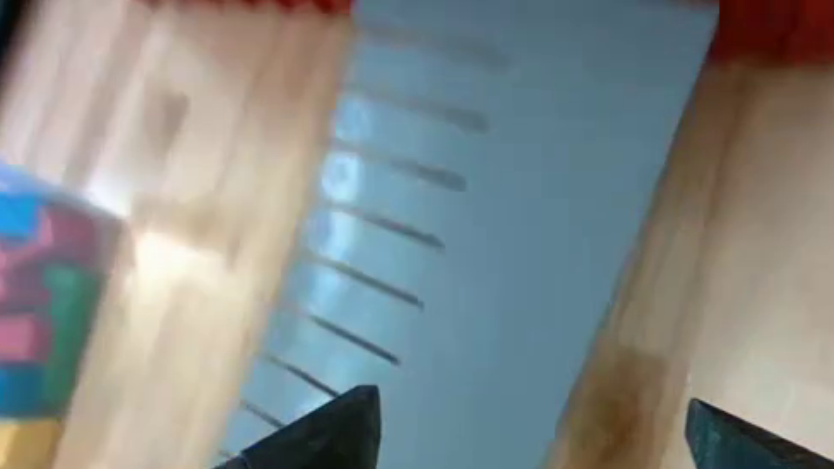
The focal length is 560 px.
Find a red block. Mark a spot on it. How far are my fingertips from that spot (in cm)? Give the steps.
Where the fingertips would meet: at (528, 409), depth ≈ 11.0 cm
Red block: at (5, 339), depth ≈ 34.2 cm
Ahead = object depth - fingertip depth = 34.2 - 11.0 = 23.2 cm
Right of the fingertips ≈ -30.5 cm
Down from the fingertips ≈ -0.2 cm
Straight-line distance = sqrt(ahead^2 + right^2 + down^2) = sqrt(23.2^2 + (-30.5)^2 + (-0.2)^2) = 38.3 cm
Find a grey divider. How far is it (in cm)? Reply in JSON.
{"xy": [509, 112], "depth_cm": 28.9}
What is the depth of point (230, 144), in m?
0.385
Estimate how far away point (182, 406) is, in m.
0.355
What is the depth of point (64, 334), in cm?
37.4
